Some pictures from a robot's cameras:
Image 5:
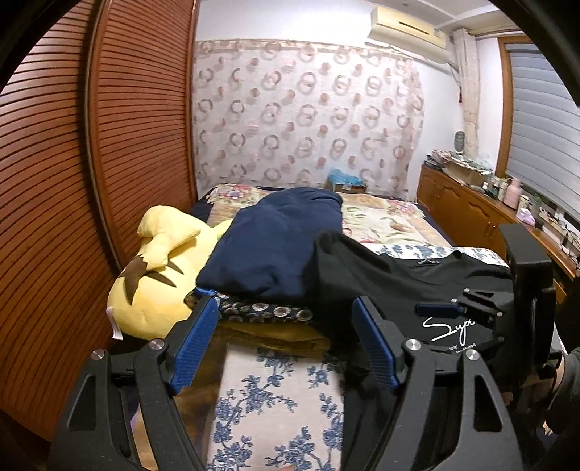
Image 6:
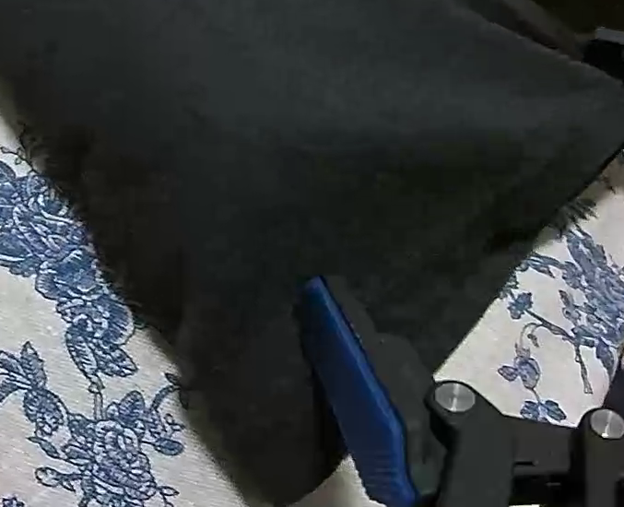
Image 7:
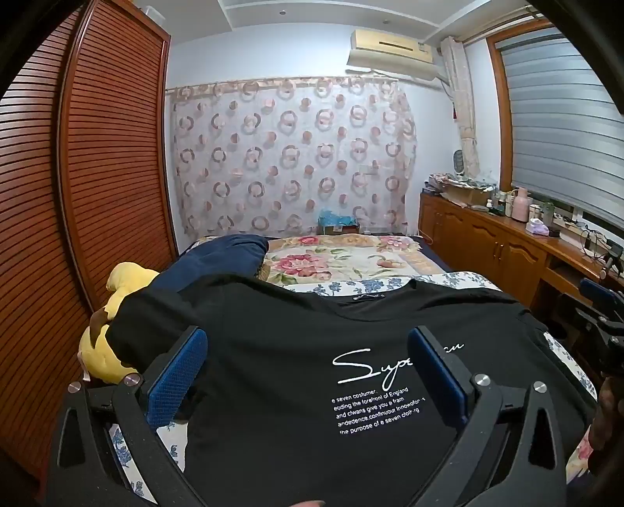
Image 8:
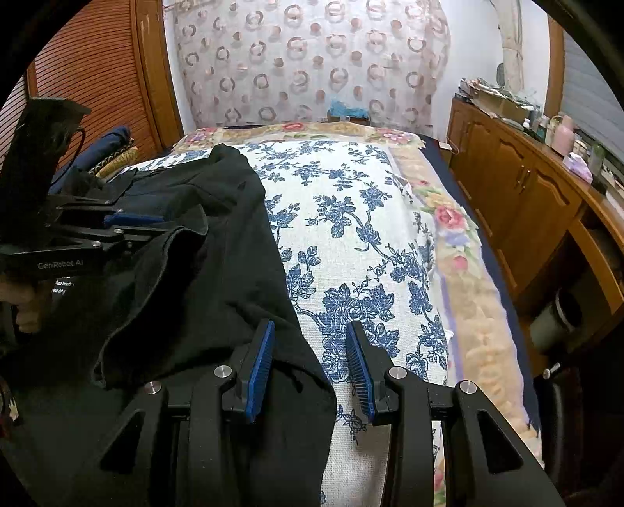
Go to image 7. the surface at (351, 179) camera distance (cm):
202.0
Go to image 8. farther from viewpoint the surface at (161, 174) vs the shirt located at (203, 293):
surface at (161, 174)
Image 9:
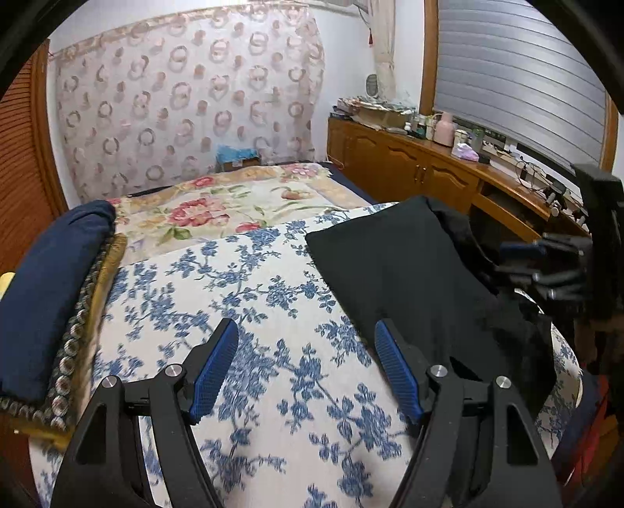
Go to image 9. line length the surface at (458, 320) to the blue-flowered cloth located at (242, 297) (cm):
22.5
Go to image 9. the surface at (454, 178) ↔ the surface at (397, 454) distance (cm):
133.9
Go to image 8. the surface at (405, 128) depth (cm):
160.5
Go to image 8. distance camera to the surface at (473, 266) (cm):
50.6
